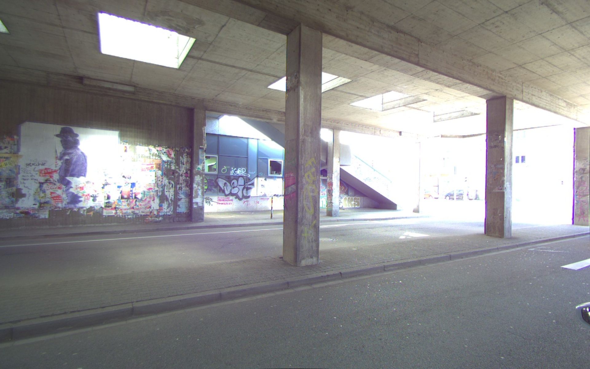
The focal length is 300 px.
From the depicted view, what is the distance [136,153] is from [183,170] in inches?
69.8

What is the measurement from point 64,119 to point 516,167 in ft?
168

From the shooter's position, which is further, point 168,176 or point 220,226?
point 168,176

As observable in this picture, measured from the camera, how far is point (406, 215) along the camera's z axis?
17174 millimetres

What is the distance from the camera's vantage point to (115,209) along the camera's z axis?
1098cm

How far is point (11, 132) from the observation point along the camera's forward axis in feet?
31.1

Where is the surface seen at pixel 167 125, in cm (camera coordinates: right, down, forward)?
(-510, -229, 1191)

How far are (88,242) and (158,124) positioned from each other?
215 inches

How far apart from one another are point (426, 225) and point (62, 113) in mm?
13707

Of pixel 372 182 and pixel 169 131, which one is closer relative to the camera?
pixel 169 131

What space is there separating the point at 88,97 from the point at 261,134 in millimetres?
8800

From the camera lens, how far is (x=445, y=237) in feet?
27.4

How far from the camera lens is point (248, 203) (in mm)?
17389

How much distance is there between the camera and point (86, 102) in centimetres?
1048

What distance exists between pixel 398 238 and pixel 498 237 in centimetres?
268

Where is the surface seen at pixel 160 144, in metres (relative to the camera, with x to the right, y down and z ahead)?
(-5.30, -1.57, 11.75)

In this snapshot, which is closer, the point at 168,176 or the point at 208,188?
the point at 168,176

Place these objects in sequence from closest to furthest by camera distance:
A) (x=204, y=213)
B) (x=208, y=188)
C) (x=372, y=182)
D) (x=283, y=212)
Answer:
(x=283, y=212), (x=204, y=213), (x=208, y=188), (x=372, y=182)

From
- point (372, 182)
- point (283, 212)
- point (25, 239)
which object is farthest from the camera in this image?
point (372, 182)

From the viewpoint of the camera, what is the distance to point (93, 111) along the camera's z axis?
10.6m

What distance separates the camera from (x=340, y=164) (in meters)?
18.6

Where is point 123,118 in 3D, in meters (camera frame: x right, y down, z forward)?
(-6.36, -2.39, 11.06)

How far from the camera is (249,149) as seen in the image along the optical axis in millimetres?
17411
